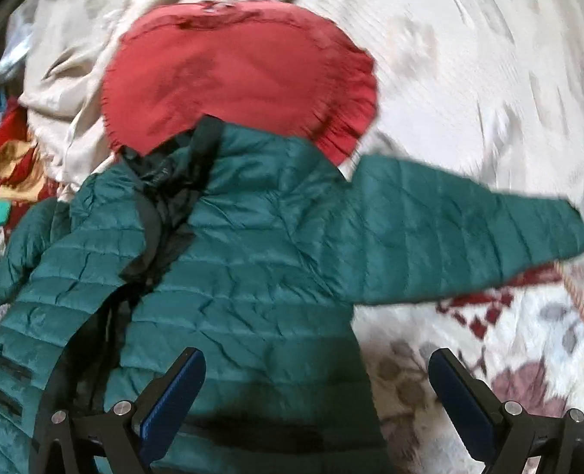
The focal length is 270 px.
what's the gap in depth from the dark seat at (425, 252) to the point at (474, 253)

I don't see any dark seat in this image.

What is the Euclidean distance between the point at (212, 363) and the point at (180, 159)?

0.264 metres

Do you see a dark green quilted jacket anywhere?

yes

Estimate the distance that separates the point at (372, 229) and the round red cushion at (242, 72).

0.256 metres

